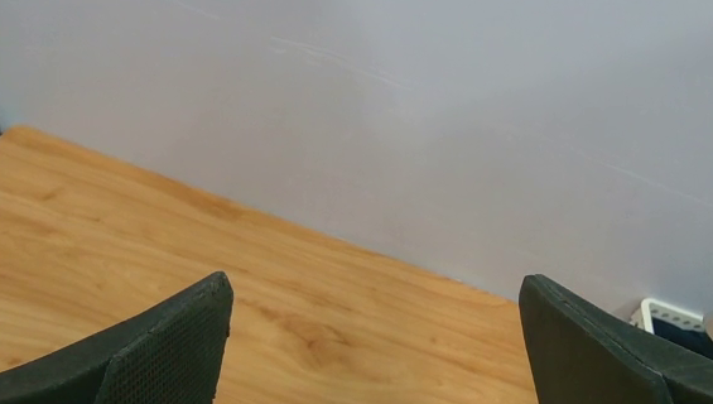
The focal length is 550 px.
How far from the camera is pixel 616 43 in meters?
0.47

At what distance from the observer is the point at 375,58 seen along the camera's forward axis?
523mm

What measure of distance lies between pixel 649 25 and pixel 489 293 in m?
0.37

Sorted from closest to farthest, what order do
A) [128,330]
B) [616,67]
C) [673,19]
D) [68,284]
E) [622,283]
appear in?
[128,330]
[673,19]
[616,67]
[68,284]
[622,283]

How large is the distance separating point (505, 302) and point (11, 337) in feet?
1.76

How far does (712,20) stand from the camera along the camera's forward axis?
1.426 feet

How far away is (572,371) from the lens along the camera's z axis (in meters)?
0.11

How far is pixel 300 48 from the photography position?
1.750ft

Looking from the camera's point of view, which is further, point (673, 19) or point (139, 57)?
point (139, 57)

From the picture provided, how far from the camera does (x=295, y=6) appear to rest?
1.662ft

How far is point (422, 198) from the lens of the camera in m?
0.62

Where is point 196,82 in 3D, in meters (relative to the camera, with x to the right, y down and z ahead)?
(-0.168, -0.125, 0.584)

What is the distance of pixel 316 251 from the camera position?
2.174ft

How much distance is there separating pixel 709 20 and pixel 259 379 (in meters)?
0.51

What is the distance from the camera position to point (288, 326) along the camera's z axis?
22.97 inches

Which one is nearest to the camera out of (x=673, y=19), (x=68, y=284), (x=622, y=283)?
(x=673, y=19)

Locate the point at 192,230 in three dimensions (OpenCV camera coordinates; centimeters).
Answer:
(-18.8, 3.3, 63.6)

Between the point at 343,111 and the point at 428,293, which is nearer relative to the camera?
the point at 343,111

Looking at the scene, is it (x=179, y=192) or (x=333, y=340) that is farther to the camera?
(x=179, y=192)

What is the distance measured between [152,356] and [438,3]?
444 millimetres

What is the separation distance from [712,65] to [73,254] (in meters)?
0.64

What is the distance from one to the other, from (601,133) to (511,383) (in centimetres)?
29.4

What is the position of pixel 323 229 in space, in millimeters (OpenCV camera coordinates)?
(-40, 34, 682)
